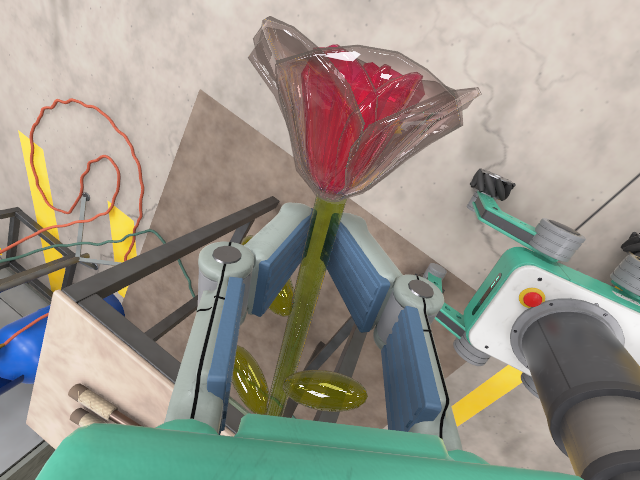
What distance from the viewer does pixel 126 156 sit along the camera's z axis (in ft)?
4.668

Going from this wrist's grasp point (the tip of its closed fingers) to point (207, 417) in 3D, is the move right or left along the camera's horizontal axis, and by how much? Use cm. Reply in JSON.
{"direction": "left", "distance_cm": 2.1}

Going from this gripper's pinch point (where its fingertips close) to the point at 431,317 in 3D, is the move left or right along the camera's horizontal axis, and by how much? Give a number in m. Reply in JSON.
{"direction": "right", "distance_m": 0.033}

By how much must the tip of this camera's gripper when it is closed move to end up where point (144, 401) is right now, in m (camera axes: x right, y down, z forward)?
(-0.297, 0.272, 0.427)

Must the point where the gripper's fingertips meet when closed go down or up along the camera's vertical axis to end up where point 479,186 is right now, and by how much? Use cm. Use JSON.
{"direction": "up", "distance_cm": 15.2}

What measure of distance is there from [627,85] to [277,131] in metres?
0.984

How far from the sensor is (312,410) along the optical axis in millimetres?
1549

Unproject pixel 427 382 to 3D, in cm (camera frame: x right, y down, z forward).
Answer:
(2.3, 3.1, 7.1)

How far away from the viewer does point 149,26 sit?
3.911ft

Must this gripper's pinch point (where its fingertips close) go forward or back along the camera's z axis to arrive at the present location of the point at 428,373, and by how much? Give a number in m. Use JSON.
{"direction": "back", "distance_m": 0.054}

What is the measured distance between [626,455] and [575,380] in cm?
12.3

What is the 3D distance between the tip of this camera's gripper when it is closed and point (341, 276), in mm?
16

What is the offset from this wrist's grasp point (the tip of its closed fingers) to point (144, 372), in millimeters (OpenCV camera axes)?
(-282, 211, 400)

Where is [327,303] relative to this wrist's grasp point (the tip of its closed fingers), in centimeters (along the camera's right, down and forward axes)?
(3.1, 25.5, 119.8)

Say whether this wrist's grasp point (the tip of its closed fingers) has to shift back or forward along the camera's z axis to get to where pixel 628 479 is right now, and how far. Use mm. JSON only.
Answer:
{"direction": "forward", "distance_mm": 252}

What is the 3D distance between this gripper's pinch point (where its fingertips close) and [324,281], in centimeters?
118.1

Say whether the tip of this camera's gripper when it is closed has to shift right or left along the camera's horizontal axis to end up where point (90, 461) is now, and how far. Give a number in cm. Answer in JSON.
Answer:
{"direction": "left", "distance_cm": 2.4}

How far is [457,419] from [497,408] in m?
0.162

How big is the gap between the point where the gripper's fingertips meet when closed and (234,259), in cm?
4.5

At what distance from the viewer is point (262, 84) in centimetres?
112.5
